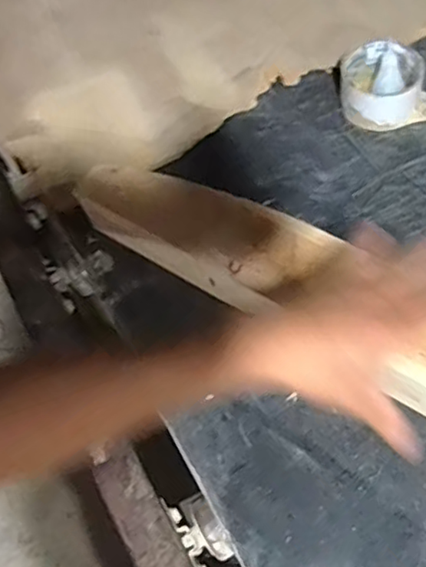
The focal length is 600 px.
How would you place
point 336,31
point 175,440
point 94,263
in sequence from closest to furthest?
point 175,440, point 94,263, point 336,31

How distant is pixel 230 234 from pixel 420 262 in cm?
18.0

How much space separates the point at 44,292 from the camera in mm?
632

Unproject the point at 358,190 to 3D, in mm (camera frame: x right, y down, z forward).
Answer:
(150, -94, 607)

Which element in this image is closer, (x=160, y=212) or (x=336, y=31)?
(x=160, y=212)

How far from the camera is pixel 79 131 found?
663mm

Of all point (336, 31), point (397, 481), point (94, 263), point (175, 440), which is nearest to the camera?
point (397, 481)

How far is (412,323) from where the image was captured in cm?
36.3

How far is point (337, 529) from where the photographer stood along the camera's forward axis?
1.489ft

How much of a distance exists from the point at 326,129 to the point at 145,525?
0.438m

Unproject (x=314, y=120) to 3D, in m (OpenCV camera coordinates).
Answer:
(0.112, -0.174, 0.659)

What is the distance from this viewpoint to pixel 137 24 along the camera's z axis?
2.472 ft

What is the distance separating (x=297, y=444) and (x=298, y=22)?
0.485 m

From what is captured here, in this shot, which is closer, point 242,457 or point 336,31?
point 242,457

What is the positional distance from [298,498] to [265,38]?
19.94 inches

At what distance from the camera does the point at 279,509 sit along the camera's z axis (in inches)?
18.38

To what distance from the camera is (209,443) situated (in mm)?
504

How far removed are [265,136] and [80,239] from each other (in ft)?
0.723

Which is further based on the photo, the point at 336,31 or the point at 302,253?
the point at 336,31

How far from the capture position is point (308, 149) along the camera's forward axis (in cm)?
64.1

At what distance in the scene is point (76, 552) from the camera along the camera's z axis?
50.36 inches

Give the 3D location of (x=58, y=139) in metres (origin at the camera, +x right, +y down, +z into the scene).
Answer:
(-0.155, -0.146, 0.667)

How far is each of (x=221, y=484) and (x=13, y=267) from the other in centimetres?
30.1
